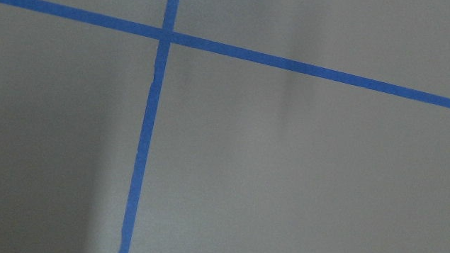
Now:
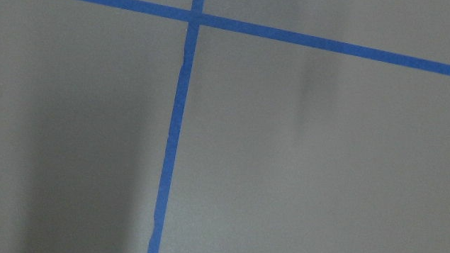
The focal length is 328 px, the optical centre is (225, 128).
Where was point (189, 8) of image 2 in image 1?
[160, 26]
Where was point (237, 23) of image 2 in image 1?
[208, 42]
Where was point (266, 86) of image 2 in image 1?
[235, 104]
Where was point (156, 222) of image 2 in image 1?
[123, 238]
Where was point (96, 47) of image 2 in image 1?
[64, 61]
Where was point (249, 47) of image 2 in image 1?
[218, 66]
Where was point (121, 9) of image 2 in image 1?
[91, 24]
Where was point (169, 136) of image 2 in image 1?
[137, 152]
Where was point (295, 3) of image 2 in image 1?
[264, 25]
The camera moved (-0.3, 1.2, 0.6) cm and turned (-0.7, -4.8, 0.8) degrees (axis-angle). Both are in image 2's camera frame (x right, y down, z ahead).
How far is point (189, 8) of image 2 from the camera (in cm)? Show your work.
Match in image 1: (160, 26)
Lens distortion: small
With the camera's turn undone = (160, 26) rotated by (0.7, 4.8, -0.8) degrees = (187, 24)
Shift in y = 24 - 8 = 16 px
Pixels from centre = 24 - 128 = -104 px
Depth = (focal length · move down - pixels from centre · move ahead) / shift = (328 · 1.2 - (-104) · 0.6) / 16 = (393.6 - (-62.4)) / 16 = 456 / 16 = 28.5 cm
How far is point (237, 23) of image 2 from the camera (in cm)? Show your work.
Match in image 1: (208, 42)
Lens distortion: small
With the camera's turn undone = (208, 42) rotated by (0.7, 4.8, -0.8) degrees = (234, 38)
Shift in y = 38 - 23 = 15 px
Pixels from centre = 38 - 128 = -90 px
Depth = (focal length · move down - pixels from centre · move ahead) / shift = (328 · 1.2 - (-90) · 0.6) / 15 = (393.6 - (-54)) / 15 = 447.6 / 15 = 29.8 cm
